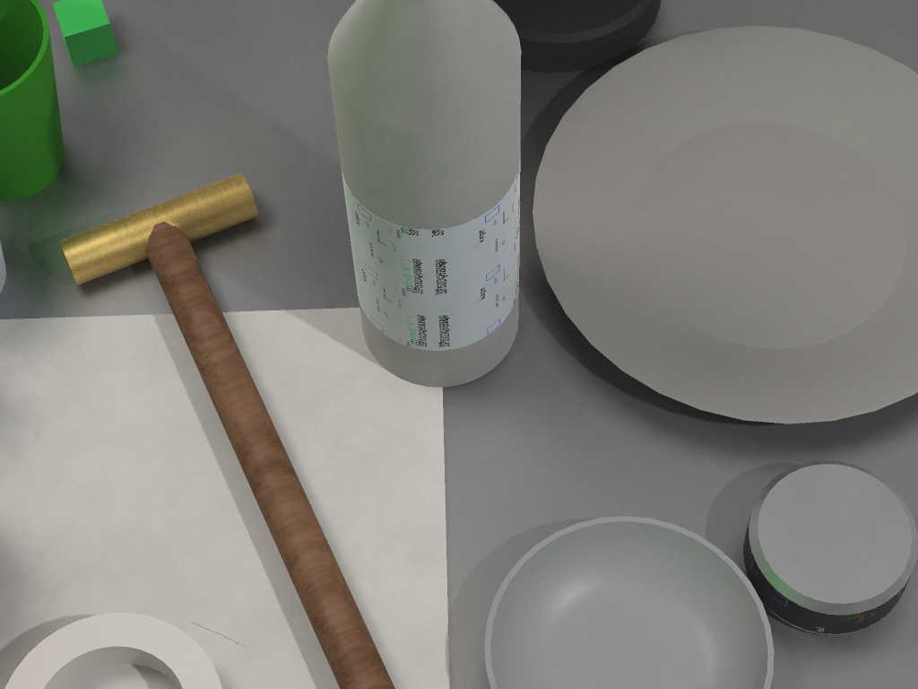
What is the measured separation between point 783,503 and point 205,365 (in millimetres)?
316

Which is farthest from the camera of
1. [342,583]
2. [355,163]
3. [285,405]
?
[285,405]

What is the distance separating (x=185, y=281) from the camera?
3.428 feet

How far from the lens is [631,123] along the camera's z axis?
43.71 inches

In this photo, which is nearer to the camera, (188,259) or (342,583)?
(342,583)

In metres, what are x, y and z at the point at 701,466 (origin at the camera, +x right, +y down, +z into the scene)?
(0.130, 0.065, 1.010)

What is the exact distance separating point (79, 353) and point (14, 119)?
0.133 m

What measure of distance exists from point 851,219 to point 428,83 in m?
0.354

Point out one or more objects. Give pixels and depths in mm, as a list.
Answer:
- plate [743, 222]: 1083 mm
- can [830, 547]: 946 mm

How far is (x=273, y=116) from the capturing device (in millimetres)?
1134

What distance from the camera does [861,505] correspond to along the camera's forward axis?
95.8 centimetres

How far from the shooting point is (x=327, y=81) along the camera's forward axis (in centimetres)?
114.7

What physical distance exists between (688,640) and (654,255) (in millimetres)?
232

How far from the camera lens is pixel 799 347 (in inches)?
40.97

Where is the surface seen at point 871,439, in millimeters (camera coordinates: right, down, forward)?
(222, 51, 1016)

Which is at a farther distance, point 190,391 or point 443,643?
point 190,391

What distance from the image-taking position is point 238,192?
107.4 cm

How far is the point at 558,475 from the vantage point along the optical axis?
100.9 cm
